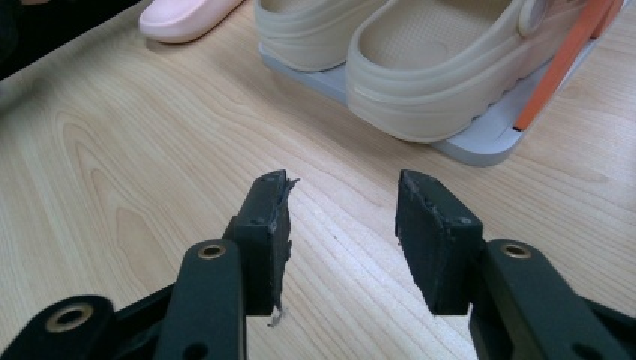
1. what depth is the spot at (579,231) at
17 centimetres
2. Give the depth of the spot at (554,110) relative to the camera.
22 centimetres
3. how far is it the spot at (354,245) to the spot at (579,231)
12 centimetres
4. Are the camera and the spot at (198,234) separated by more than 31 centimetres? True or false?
false
